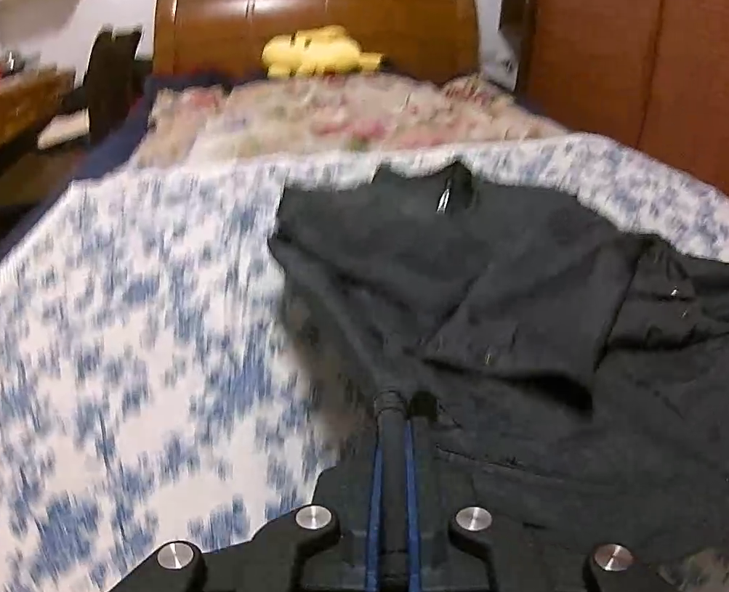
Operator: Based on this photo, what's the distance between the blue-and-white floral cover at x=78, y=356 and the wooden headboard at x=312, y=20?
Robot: 171.0 cm
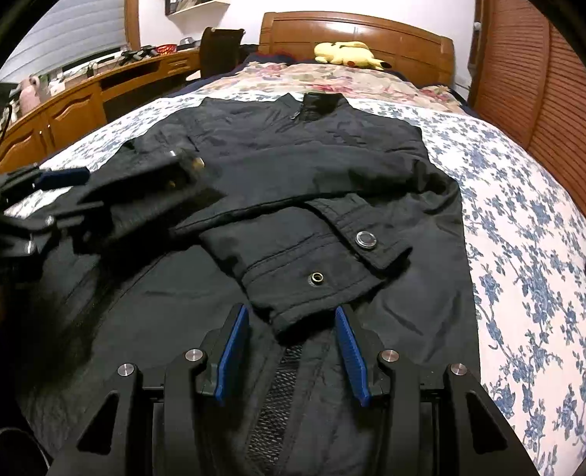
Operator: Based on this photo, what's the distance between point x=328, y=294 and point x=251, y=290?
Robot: 4.4 cm
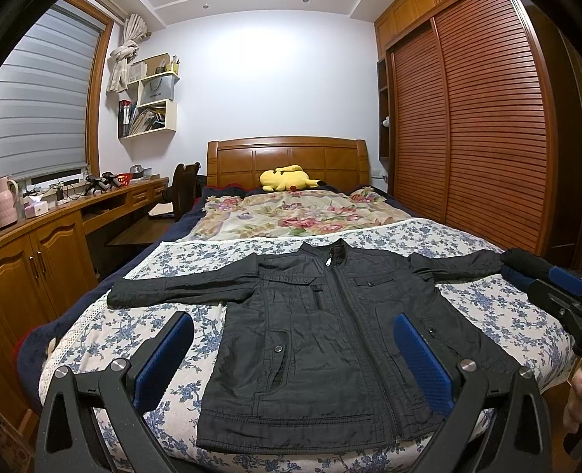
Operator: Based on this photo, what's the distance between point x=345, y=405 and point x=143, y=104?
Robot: 230.7 cm
